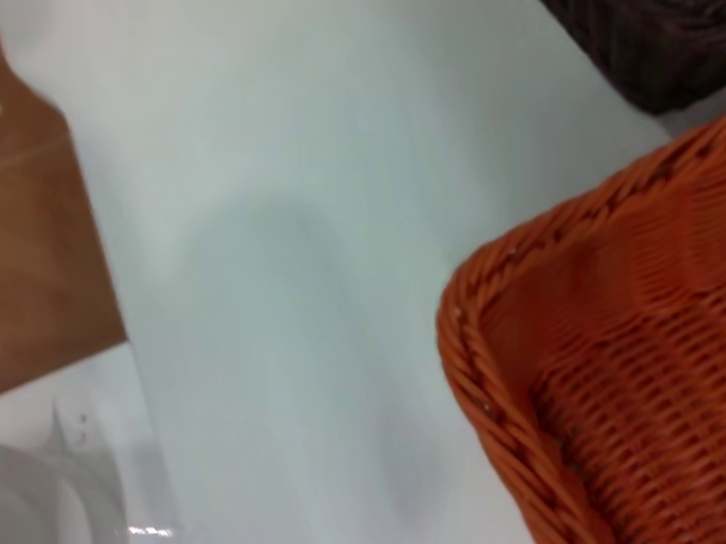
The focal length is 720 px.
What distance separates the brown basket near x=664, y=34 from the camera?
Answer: Roughly 0.287 m from the viewpoint.
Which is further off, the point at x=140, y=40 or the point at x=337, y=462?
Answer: Probably the point at x=140, y=40.
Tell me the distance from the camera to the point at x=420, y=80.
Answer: 0.384 m or so.
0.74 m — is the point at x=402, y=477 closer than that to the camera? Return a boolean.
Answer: true
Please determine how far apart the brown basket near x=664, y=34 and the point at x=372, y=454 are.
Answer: My estimate is 0.218 m.
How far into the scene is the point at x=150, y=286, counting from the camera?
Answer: 0.383 m, roughly.
